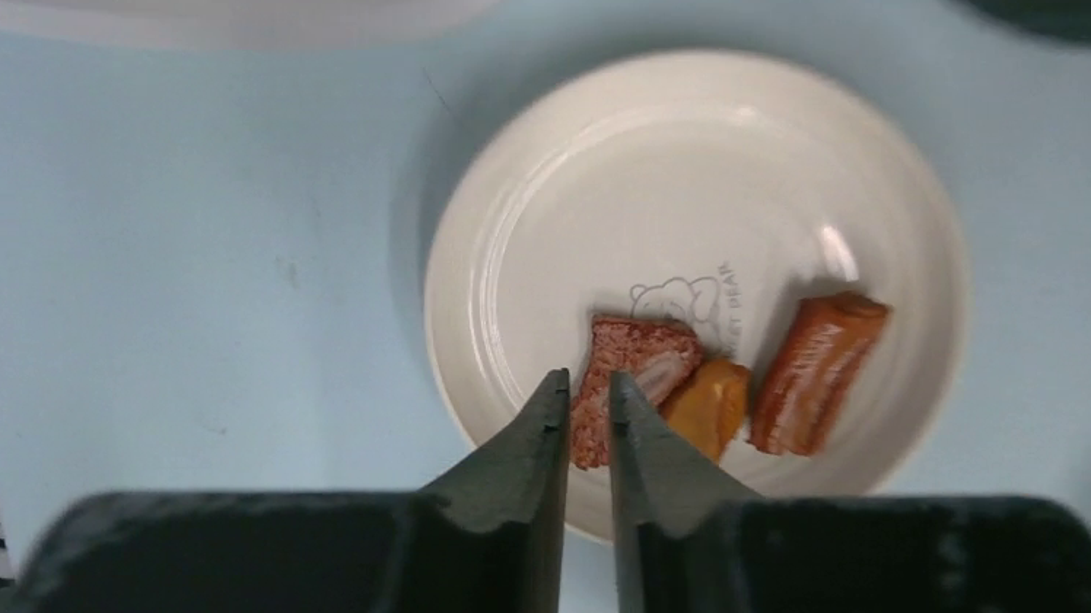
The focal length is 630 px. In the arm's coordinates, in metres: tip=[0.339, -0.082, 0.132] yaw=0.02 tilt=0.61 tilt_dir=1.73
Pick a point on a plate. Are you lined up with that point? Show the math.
Plate: at (703, 175)
Where the gripper would land if lowered vertically: (617, 279)
Error right in the image ≈ 0.034 m
Error up in the image ≈ 0.042 m
Image right, in the arm's axes = (cos(yaw), sin(yaw)) = (cos(0.02), sin(0.02)) = (1.000, 0.020)
Image up, in the arm's axes = (-sin(yaw), cos(yaw)) = (-0.020, 1.000)
Move = error right · image right + error up · image up = 0.034 · (1.000, 0.020) + 0.042 · (-0.020, 1.000) = (0.033, 0.043) m
Goal = tip + move = (0.339, -0.082) + (0.033, 0.043) = (0.372, -0.039) m
Length of the move = √(0.033² + 0.043²) = 0.054 m
Lined up (within 0.02 m)? 0.054 ≥ 0.02, so no
